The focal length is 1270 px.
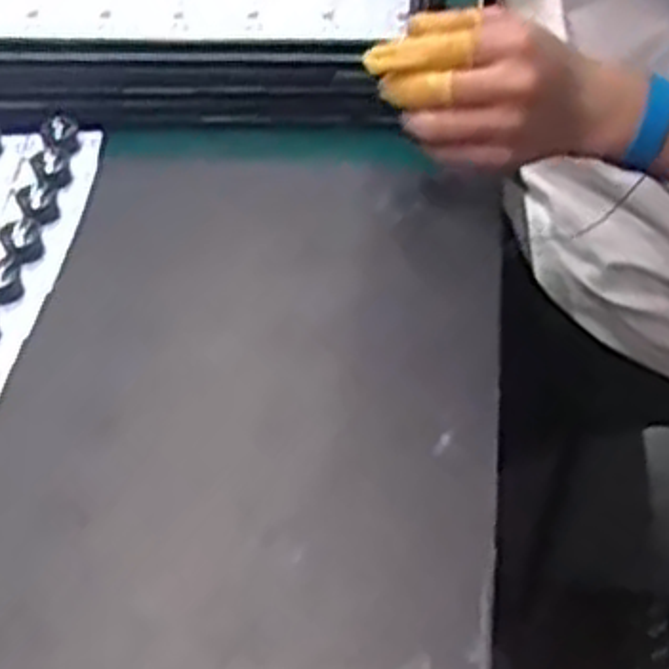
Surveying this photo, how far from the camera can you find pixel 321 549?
50.7 centimetres

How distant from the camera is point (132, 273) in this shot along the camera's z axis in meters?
0.618

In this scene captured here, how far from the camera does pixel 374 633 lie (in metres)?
0.480

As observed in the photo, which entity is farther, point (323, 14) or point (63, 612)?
point (323, 14)

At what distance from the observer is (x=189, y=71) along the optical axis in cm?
73.3

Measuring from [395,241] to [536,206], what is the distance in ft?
0.950

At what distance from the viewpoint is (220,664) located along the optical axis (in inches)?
18.50

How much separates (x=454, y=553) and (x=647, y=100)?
31.1 cm

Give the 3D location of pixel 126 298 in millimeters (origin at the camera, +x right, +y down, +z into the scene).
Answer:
(-100, -17, 609)

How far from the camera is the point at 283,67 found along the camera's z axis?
72.2 centimetres

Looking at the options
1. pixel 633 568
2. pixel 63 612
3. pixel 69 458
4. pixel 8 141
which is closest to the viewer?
pixel 63 612

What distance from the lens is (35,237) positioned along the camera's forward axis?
658 millimetres

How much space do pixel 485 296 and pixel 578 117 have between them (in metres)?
0.132

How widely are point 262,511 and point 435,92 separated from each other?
0.249 m

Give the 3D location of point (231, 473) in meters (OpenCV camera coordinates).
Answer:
(-0.044, 0.060, 0.538)

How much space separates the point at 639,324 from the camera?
0.882 m

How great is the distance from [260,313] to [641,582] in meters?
0.725

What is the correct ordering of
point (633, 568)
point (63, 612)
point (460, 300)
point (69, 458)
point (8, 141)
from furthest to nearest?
point (633, 568)
point (8, 141)
point (460, 300)
point (69, 458)
point (63, 612)

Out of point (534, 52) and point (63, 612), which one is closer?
point (63, 612)

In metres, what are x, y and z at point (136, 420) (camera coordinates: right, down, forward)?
(-0.088, 0.038, 0.560)

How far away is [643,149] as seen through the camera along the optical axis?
28.21 inches

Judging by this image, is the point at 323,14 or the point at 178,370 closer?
the point at 178,370

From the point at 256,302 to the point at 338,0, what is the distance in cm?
25.3
